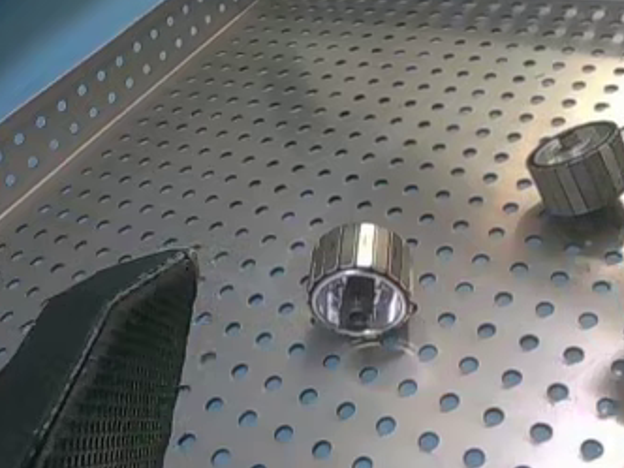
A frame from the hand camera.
The photo places pixel (252, 25) at a depth of 46.3 centimetres.
In camera coordinates, pixel (525, 14) has a depth of 38.2 centimetres.
Pixel (346, 6) and pixel (301, 190) differ in depth, and the closer of them is pixel (301, 190).
